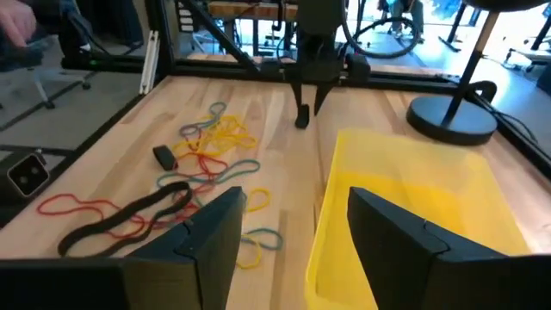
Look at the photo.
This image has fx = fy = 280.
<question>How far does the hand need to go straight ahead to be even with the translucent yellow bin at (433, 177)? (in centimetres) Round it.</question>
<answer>27</answer>
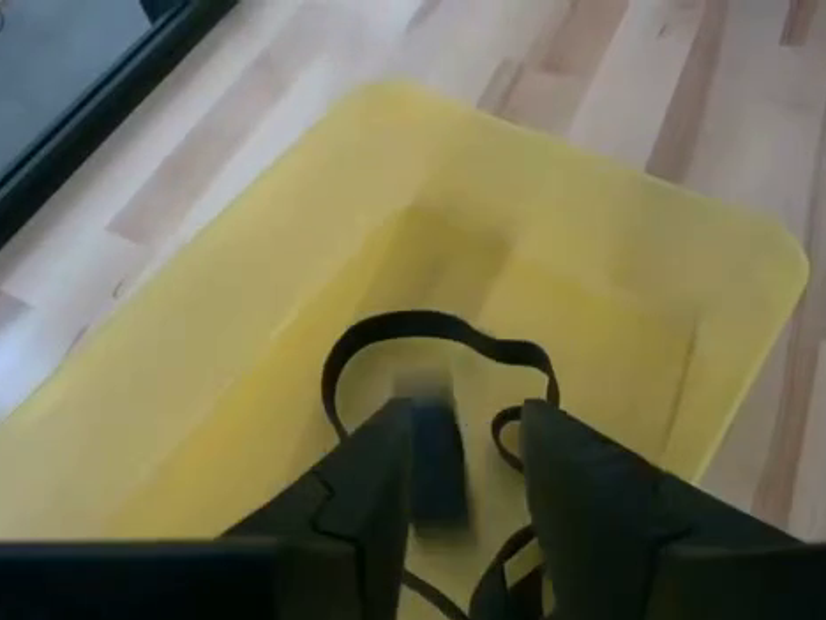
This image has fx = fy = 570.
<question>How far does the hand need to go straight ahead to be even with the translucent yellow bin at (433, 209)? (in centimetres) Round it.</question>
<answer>19</answer>
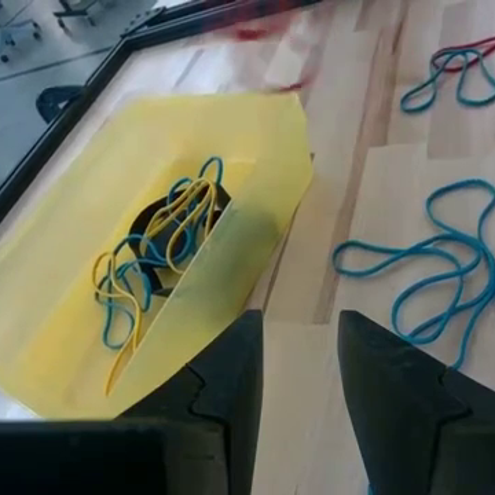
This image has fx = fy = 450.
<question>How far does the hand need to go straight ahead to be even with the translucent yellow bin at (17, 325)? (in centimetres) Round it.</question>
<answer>21</answer>
